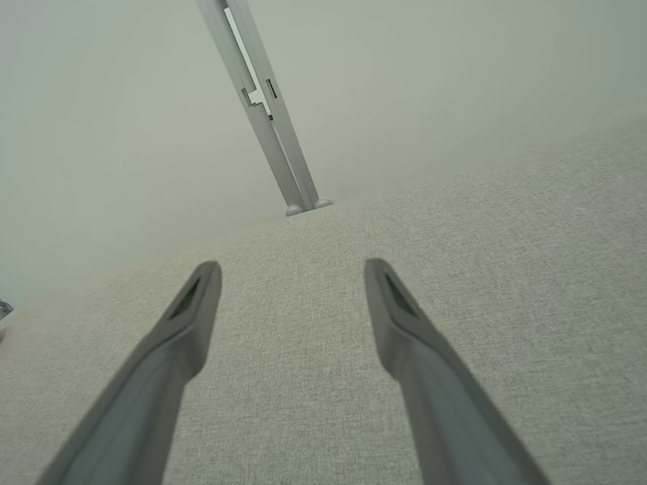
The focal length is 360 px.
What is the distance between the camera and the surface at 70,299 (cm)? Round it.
49 cm

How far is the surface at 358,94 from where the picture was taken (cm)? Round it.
68 cm

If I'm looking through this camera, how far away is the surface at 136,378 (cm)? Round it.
7 cm

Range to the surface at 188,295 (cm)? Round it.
9 cm

